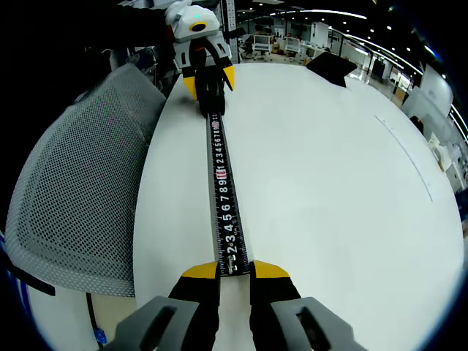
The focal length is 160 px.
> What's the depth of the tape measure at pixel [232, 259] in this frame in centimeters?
about 11.5 cm
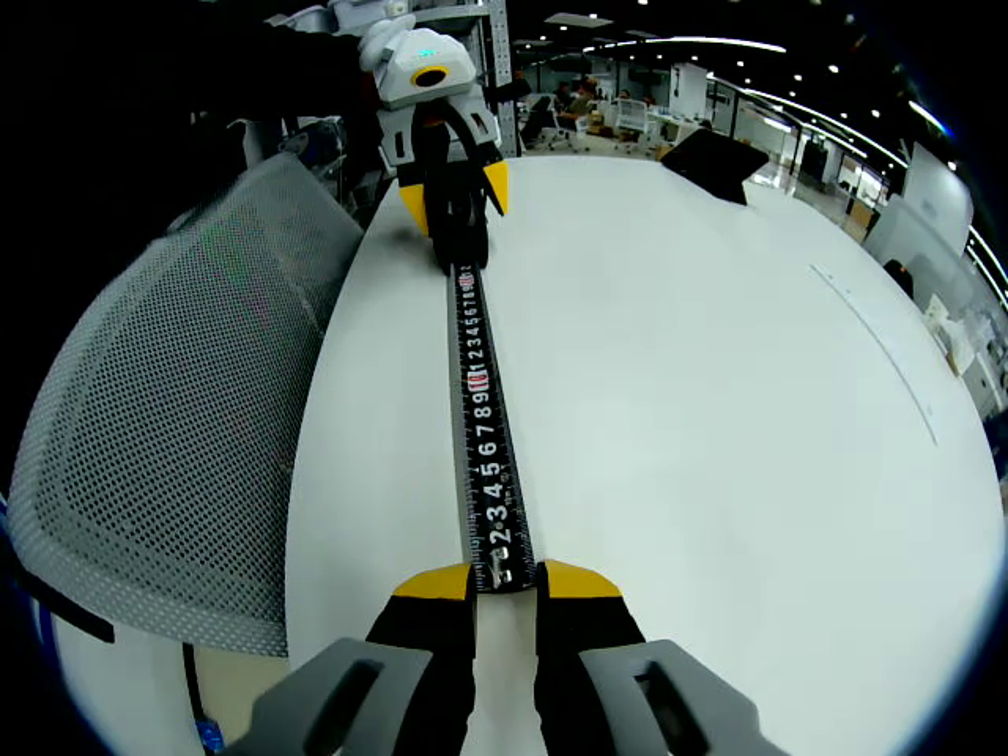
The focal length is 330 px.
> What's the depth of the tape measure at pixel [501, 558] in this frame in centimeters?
about 11.5 cm
